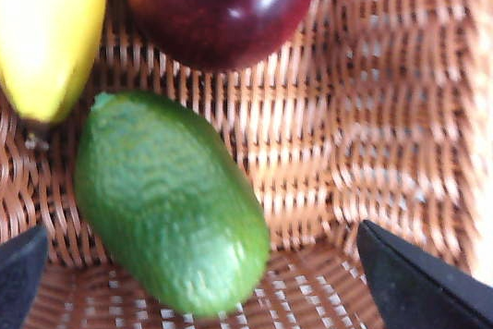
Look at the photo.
Input: Using column numbers that increase to the right, is the column of the egg-shaped avocado the smaller number compared with the yellow banana?
Output: No
Input: In a mirrored copy of this image, which would be further right, the yellow banana or the egg-shaped avocado?
Output: The yellow banana
Input: Does a band rising from the image's bottom edge touch the egg-shaped avocado before it touches the yellow banana?
Output: Yes
Input: Suppose the picture is drawn on a screen starting at its top row. Which shows up first, the yellow banana or the egg-shaped avocado?
Output: The yellow banana
